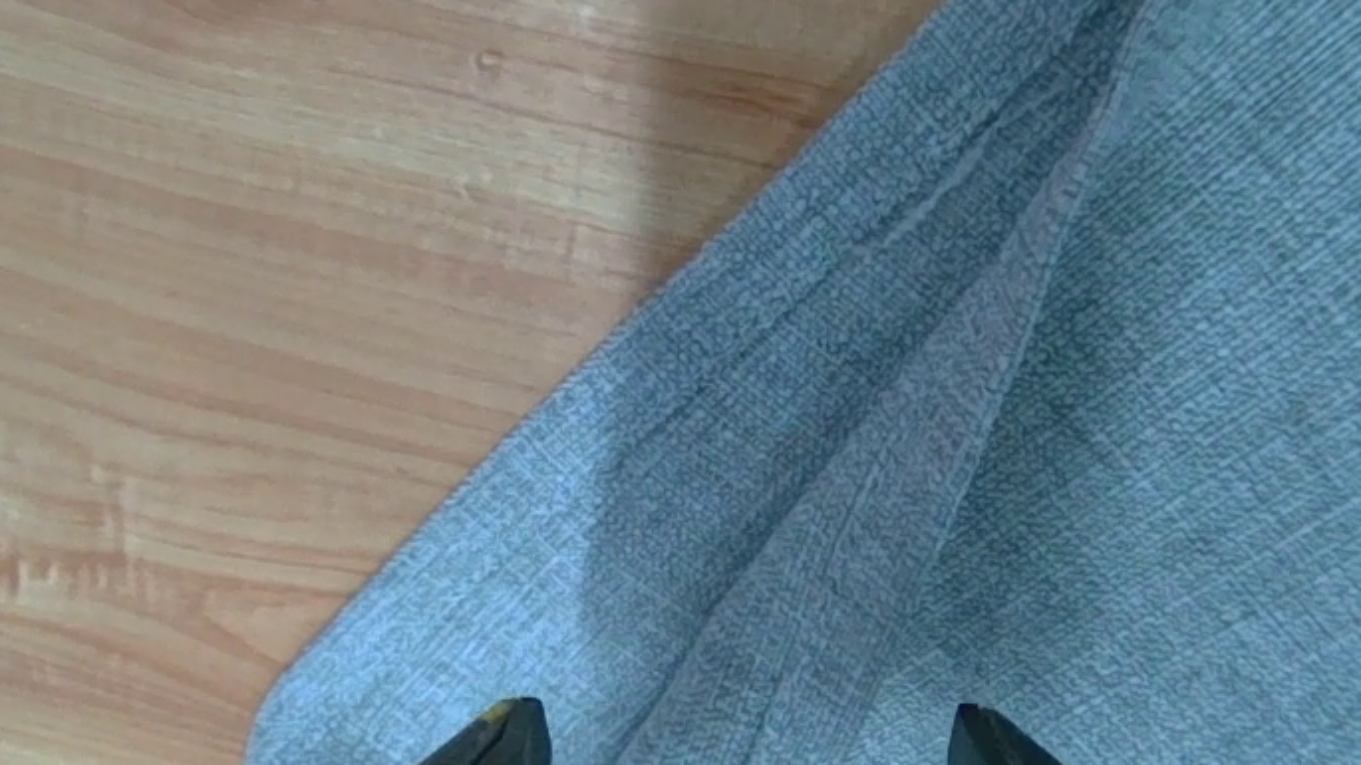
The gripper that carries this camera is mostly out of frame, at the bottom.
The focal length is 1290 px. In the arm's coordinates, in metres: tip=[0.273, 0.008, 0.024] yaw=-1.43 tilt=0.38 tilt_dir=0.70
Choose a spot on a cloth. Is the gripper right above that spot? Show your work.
Cloth: pixel (1314, 394)
Going straight down, the gripper lands at: (769, 672)
Error right in the image: about 0.056 m
Error up in the image: about 0.043 m
Image right, in the arm's axes = (cos(yaw), sin(yaw)) = (cos(-1.43), sin(-1.43)) = (0.140, -0.990)
Image up, in the arm's axes = (-sin(yaw), cos(yaw)) = (0.990, 0.140)
Move = error right * image right + error up * image up = 0.056 * (0.140, -0.990) + 0.043 * (0.990, 0.140) = (0.050, -0.049) m
Target = tip + move = (0.273, 0.008) + (0.050, -0.049) = (0.323, -0.041) m
Length of the move = sqrt(0.050^2 + (-0.049)^2) = 0.070 m
Lined up (within 0.02 m)? 0.070 >= 0.02, so no
